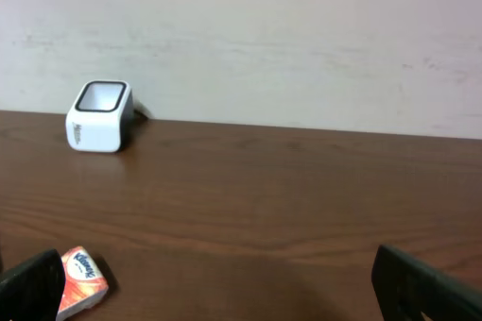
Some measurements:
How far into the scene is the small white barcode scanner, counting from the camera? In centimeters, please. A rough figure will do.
It's roughly 48 cm from the lens.
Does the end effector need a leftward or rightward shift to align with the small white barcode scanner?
Going by the photo, left.
